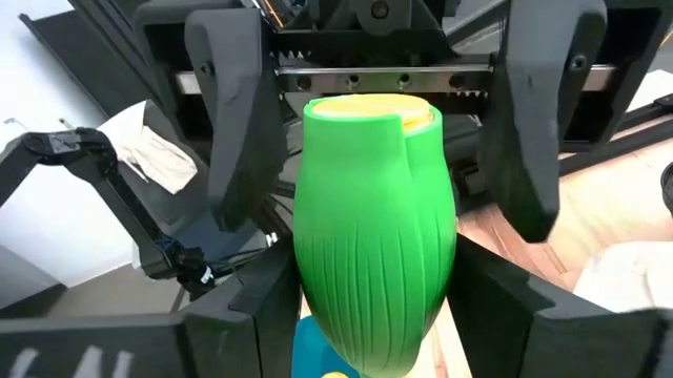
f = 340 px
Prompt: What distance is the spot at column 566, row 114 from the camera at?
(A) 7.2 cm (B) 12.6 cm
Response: (B)

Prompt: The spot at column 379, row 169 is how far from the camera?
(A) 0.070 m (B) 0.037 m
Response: (A)

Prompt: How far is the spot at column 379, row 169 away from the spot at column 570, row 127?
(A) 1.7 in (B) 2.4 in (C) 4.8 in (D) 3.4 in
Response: (C)

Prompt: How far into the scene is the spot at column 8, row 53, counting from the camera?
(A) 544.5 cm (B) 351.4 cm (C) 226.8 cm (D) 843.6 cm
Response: (C)

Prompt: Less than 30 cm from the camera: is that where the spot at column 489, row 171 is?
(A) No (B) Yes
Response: (B)

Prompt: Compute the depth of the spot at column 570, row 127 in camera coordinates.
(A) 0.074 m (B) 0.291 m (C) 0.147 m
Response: (C)

